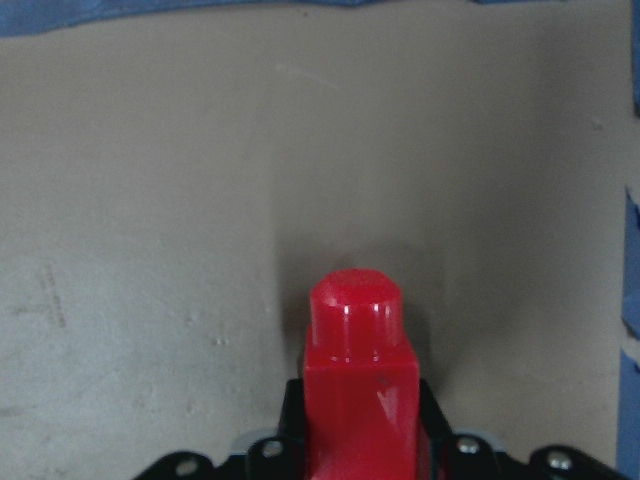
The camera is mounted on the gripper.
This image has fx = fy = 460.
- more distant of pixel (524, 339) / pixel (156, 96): pixel (524, 339)
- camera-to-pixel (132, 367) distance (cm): 15.3
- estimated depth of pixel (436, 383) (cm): 16.3
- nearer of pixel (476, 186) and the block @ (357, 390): block @ (357, 390)
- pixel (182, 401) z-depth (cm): 15.6
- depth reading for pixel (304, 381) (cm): 12.6
